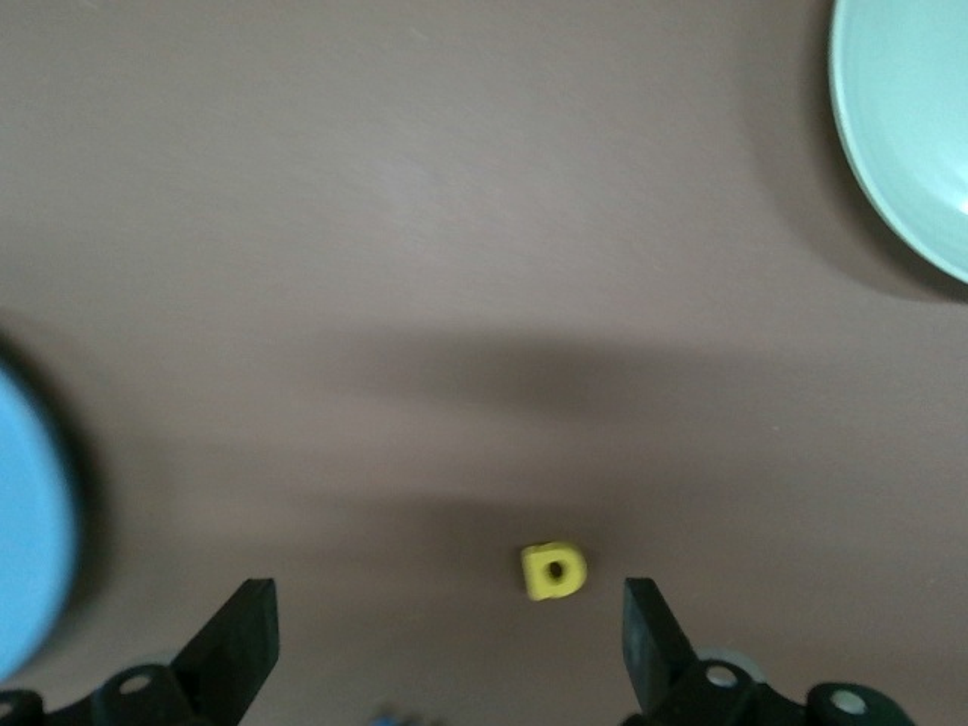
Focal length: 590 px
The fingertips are 10.8 centimetres off the table.
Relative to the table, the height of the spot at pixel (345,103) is 0.0 centimetres.
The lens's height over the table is 26.0 centimetres.
